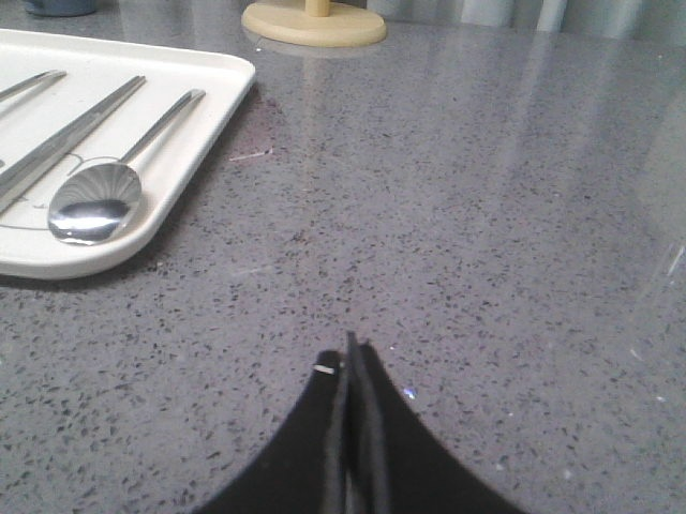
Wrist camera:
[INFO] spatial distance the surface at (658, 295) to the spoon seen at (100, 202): 0.245 metres
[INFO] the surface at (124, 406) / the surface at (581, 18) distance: 0.667 metres
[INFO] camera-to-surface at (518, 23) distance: 0.633 metres
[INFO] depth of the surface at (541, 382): 0.182 metres
